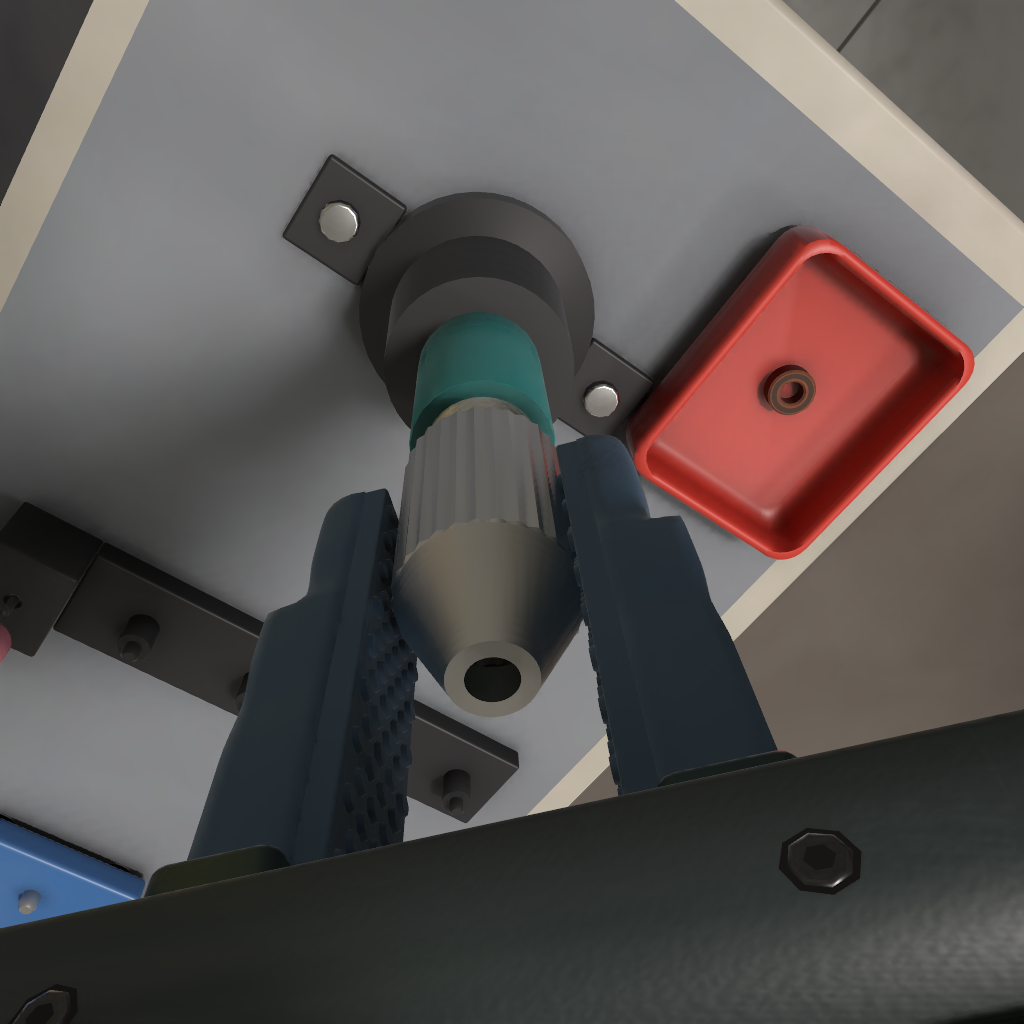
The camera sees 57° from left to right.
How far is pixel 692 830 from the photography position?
0.061 metres

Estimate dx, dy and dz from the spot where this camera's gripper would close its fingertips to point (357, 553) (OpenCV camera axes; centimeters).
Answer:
(-1.7, 0.5, -2.1)

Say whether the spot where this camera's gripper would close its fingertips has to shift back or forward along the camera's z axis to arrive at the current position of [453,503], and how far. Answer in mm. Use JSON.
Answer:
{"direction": "back", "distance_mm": 23}

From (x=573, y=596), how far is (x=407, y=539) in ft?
0.079

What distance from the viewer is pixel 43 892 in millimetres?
329

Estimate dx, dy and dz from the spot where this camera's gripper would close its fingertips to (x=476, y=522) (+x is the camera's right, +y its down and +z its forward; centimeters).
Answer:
(-0.1, 0.0, -2.8)

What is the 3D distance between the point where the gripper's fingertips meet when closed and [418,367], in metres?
0.063

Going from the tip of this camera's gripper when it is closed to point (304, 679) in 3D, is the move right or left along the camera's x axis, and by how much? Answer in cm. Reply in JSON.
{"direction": "left", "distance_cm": 2.0}

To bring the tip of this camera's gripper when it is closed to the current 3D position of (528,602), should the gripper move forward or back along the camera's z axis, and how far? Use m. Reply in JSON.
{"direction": "back", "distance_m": 0.034}

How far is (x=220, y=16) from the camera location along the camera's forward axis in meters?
0.213

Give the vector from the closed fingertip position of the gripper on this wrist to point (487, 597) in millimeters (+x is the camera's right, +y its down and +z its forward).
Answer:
(1, 10, -35)

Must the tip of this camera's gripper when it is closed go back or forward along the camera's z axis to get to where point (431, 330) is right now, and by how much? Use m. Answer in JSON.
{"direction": "forward", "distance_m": 0.051}

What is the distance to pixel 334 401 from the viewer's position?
0.259 metres

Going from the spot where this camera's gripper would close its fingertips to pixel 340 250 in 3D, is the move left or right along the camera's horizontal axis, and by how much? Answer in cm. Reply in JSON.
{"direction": "left", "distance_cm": 3.9}

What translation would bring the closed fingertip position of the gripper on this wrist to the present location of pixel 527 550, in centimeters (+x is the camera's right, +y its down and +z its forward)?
(0.6, 0.4, -3.0)

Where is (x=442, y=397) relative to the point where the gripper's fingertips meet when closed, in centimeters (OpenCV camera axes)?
(-0.8, -2.1, 1.6)

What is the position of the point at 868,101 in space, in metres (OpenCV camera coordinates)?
(0.086, -0.099, 0.227)

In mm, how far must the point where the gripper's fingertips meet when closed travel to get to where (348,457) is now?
123

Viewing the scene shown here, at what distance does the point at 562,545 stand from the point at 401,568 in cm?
2.2

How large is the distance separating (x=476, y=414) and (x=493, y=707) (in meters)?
0.054
